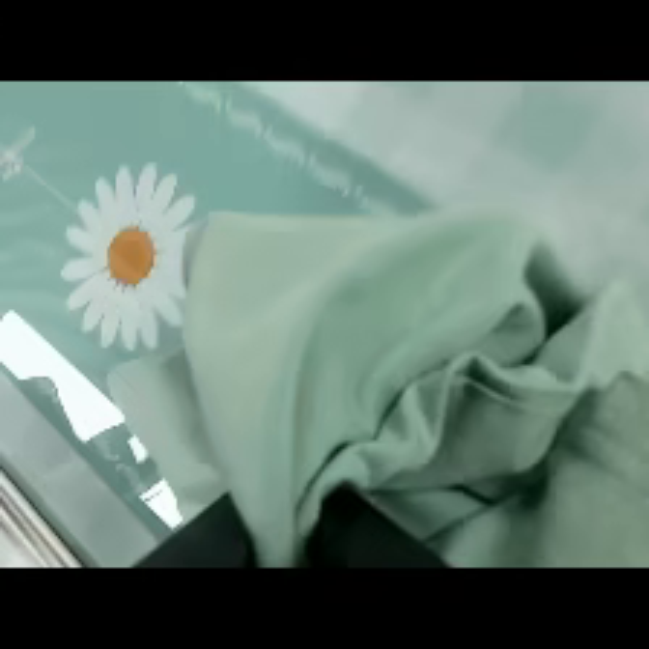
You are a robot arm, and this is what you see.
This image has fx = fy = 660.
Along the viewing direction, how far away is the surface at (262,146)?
16.1 inches.
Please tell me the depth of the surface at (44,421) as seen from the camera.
18.9 inches.
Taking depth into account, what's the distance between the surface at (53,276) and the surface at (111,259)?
2.1 inches.
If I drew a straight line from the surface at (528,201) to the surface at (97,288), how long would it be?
11.3 inches.
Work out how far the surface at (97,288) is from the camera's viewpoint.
18.4 inches.
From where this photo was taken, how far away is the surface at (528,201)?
13.2 inches.
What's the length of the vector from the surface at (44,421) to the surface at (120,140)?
8.1 inches.
